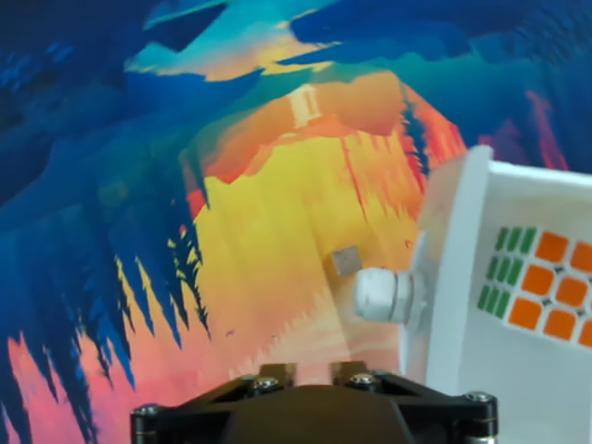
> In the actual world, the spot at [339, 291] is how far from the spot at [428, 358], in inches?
7.4 inches
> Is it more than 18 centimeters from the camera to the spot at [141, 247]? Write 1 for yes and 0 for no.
1
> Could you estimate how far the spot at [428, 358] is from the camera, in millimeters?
260 millimeters
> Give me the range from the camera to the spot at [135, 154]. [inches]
17.7 inches
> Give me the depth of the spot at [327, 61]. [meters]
0.446 meters
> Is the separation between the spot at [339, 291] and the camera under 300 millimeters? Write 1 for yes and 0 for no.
0
